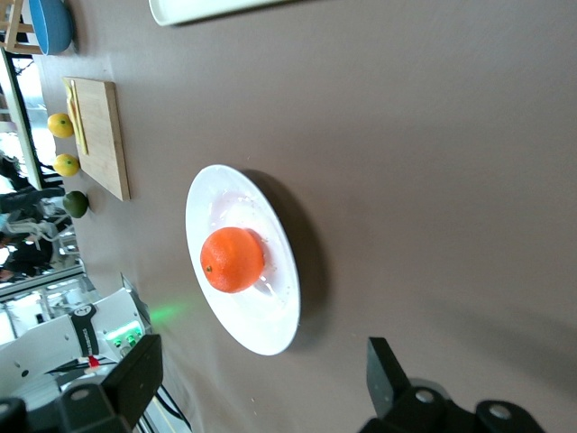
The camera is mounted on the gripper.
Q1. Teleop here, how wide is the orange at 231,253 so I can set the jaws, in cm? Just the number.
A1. 6.6

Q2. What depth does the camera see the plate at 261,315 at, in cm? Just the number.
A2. 41.9

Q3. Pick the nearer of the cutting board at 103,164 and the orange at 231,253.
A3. orange

